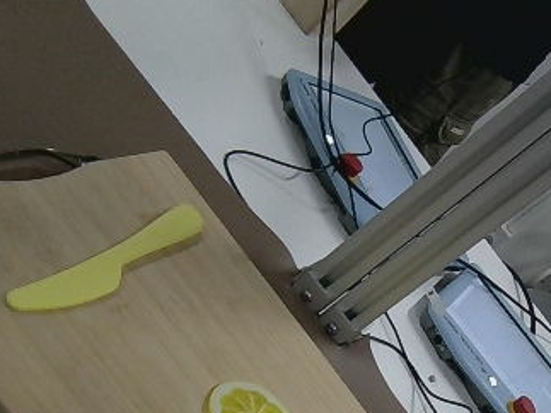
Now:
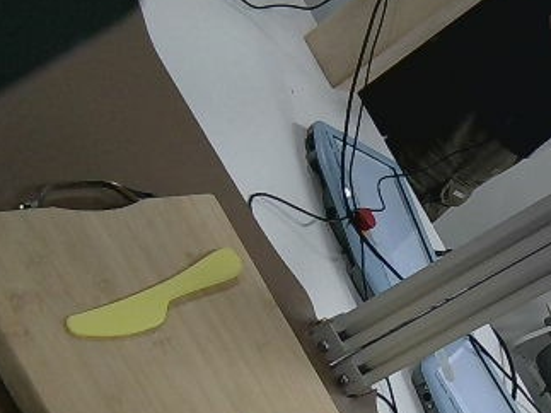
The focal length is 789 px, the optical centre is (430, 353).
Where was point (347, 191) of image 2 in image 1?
[328, 138]
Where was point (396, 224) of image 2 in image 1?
[387, 167]
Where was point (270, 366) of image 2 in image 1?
[245, 321]
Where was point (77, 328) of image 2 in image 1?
[19, 302]
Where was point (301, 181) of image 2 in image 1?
[280, 134]
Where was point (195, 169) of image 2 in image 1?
[146, 128]
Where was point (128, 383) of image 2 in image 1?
[84, 353]
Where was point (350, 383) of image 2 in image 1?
[339, 331]
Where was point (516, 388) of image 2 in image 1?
[534, 321]
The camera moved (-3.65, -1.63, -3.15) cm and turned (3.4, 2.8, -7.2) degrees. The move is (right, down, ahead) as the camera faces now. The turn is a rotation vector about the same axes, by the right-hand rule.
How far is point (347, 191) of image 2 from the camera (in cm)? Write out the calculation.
Match in image 1: (328, 138)
Lens distortion: small
Without the rotation = (328, 138) rotated by (-3.4, -2.8, 7.2) degrees = (315, 173)
Shift in x = 315 − 347 = -32 px
Pixels from centre = 315 − 430 = -115 px
Depth = (focal length × move right − pixels from centre × move ahead) / shift = (789 × (-3.65) − (-115) × (-3.15)) / (-32) = (-2879.85 − 362.25) / (-32) = -3242.1 / (-32) = 101.3 cm
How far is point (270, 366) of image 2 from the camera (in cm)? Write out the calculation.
Match in image 1: (245, 321)
Lens distortion: small
Without the rotation = (245, 321) rotated by (-3.4, -2.8, 7.2) degrees = (207, 342)
Shift in x = 207 − 270 = -63 px
Pixels from centre = 207 − 430 = -223 px
Depth = (focal length × move right − pixels from centre × move ahead) / shift = (789 × (-3.65) − (-223) × (-3.15)) / (-63) = (-2879.85 − 702.45) / (-63) = -3582.3 / (-63) = 56.9 cm
